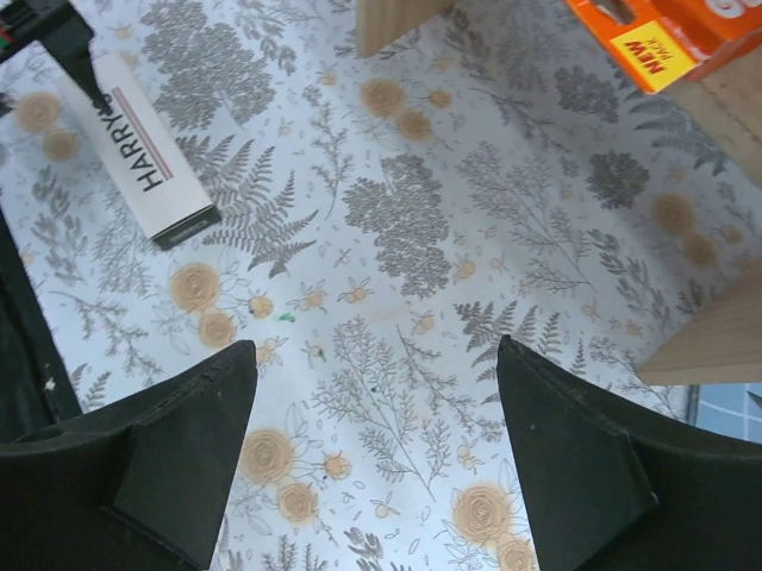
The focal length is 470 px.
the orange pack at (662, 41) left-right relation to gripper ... right
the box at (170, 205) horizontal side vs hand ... left
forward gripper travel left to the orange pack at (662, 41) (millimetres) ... 115
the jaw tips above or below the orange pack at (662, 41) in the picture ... below
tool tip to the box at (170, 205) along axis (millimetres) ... 200
